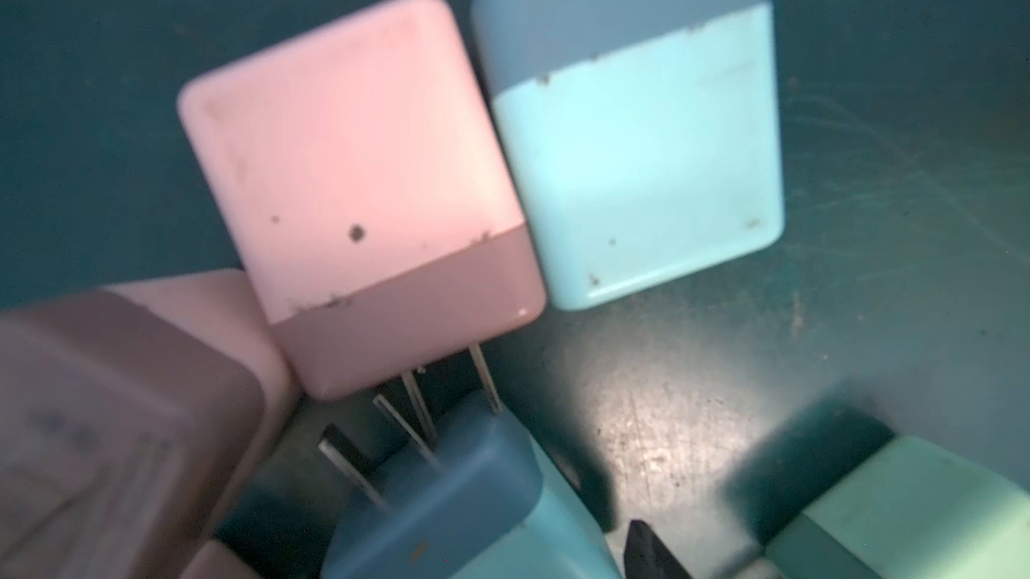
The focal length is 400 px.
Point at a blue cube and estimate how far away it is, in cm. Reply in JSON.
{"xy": [639, 157], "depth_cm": 6.0}
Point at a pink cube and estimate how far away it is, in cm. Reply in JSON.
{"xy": [358, 176], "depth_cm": 5.7}
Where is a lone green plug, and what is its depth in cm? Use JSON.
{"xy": [928, 538], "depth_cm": 8.3}
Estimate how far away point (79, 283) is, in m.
0.077
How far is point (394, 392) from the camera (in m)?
0.086
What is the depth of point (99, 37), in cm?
6.9
